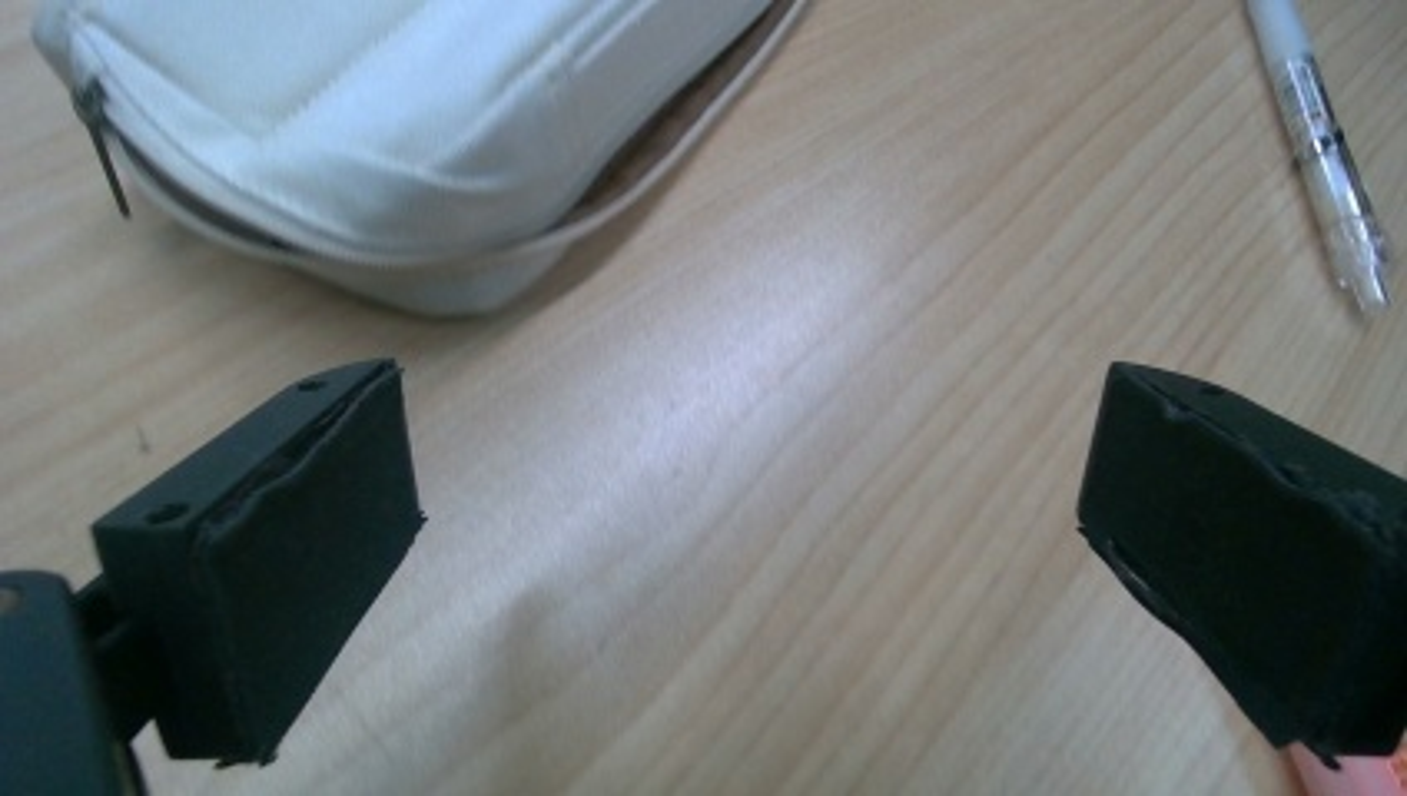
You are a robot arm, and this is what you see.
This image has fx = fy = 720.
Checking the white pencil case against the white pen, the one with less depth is the white pencil case.
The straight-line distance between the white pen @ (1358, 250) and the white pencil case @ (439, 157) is 24.1 centimetres.
